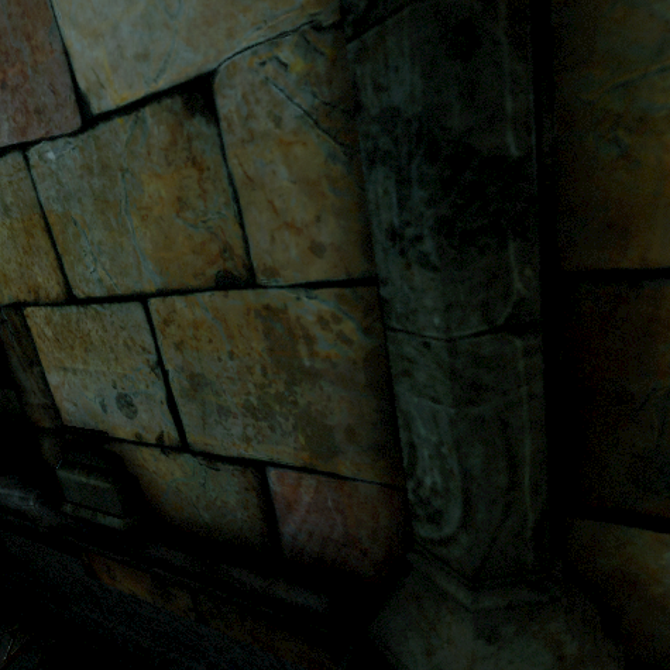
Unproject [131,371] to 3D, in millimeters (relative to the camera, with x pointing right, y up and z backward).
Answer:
(-492, -88, -1071)

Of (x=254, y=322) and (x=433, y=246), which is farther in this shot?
(x=254, y=322)

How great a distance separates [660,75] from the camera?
1.61 ft

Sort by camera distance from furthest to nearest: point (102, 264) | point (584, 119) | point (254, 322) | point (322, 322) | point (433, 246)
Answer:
point (102, 264) > point (254, 322) > point (322, 322) > point (584, 119) > point (433, 246)

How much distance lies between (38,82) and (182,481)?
3.09 feet

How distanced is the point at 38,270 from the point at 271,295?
0.69 meters

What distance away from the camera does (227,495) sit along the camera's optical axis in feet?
3.51

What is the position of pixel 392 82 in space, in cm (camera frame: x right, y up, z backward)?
(6, 27, -47)

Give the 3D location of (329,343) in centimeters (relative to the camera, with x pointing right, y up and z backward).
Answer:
(-1, -1, -80)

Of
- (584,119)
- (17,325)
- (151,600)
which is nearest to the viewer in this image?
(584,119)

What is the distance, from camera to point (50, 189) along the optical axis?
98 cm

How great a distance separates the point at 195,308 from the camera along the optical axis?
0.91 metres

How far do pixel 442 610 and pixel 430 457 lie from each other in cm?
25

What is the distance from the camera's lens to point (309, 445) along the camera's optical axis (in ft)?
2.95

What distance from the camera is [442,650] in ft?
2.18

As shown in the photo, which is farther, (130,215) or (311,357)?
(130,215)

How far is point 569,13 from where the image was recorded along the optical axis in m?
0.50

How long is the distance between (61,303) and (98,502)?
1.90 feet

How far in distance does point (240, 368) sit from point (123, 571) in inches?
39.5

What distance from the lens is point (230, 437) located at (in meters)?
1.00

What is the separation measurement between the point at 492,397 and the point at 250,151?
1.75 feet

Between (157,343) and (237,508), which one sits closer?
(157,343)

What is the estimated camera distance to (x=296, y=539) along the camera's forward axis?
1014 millimetres
